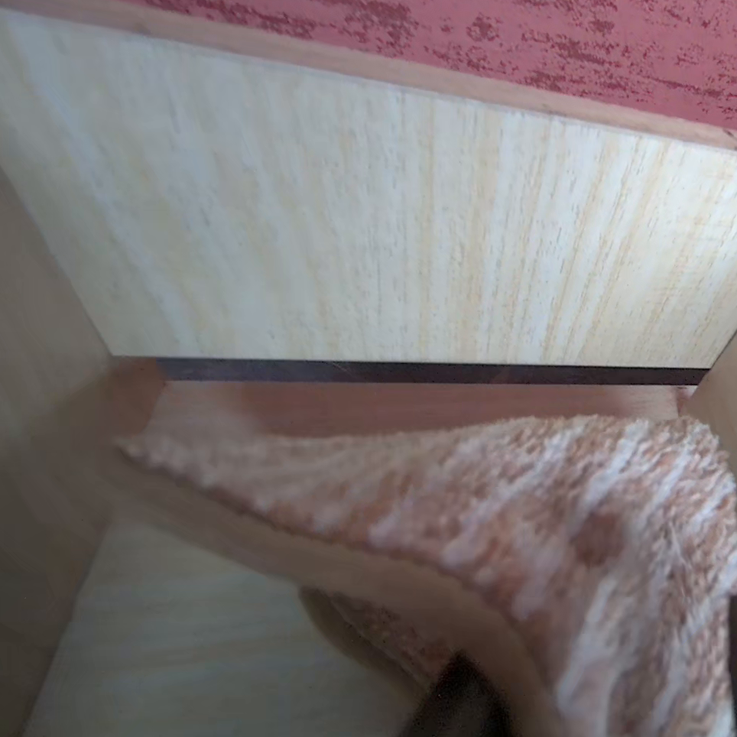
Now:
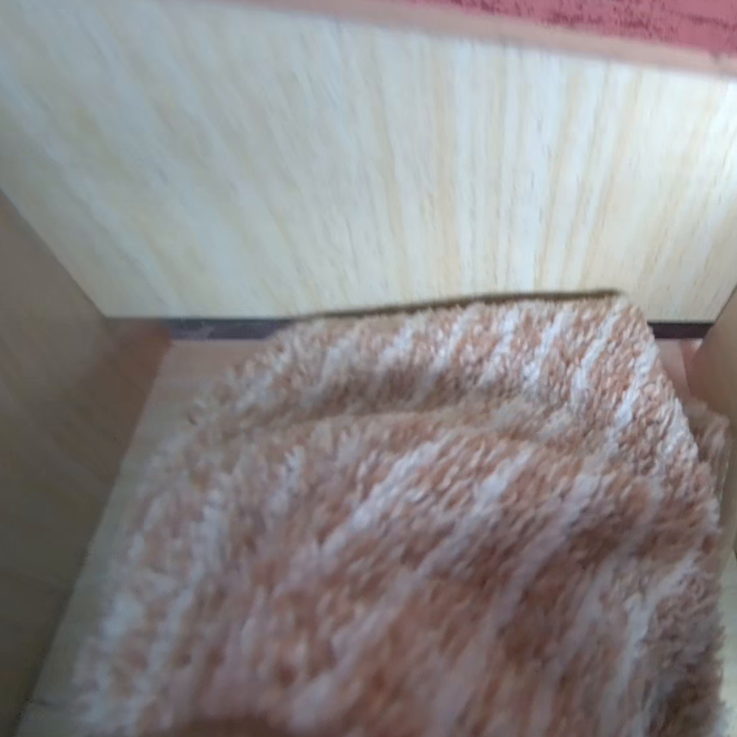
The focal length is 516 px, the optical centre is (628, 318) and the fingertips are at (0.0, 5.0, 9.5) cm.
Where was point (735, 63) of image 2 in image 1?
out of view
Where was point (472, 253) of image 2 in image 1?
[493, 300]
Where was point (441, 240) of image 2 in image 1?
[465, 287]
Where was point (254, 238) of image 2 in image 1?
[284, 281]
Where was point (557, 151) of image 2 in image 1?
[585, 209]
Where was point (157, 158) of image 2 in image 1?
[205, 204]
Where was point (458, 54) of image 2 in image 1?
[508, 122]
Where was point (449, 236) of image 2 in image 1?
[473, 283]
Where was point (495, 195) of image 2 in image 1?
[523, 246]
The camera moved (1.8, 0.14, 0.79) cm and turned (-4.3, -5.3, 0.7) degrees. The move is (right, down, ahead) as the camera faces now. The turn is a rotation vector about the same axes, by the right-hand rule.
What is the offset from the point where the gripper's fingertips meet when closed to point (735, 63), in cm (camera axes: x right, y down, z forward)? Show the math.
Match in image 1: out of view, so can't triangulate
Depth by eye ≈ 12.2 cm
Right of the camera ≈ 2.5 cm
Down from the camera ≈ -5.7 cm
Offset = (right, down, depth) - fingertips = (2.5, -5.7, 12.2) - (0.0, 5.0, 9.5) = (2.5, -10.7, 2.7) cm
Is that point where the fingertips would close? no
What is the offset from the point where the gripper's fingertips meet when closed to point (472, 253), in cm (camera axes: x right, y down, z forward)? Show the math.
Match in image 1: (493, 300)
Lens distortion: small
Corrected for the turn = (493, 300) rotated by (4.3, 5.3, -0.7) degrees = (542, 263)
Disparity in x = 542 - 472 = 70 px
Pixels from centre = 542 - 628 = -86 px
Depth = (focal length * move right - pixels from centre * move ahead) / disparity = (516 * 1.8 - (-86) * 0.79) / 70 = (928.8 - (-67.94)) / 70 = 996.74 / 70 = 14.2 cm
Right of the camera = (x - centre x) * depth / focal length = (472 - 628) * 14.2 / 516 = -4.3 cm
Down from the camera = (y - centre y) * depth / focal length = (253 - 318) * 14.2 / 516 = -1.8 cm
Offset = (right, down, depth) - fingertips = (-4.3, -1.8, 14.2) - (0.0, 5.0, 9.5) = (-4.3, -6.8, 4.7) cm
Is that point where the fingertips would close? no
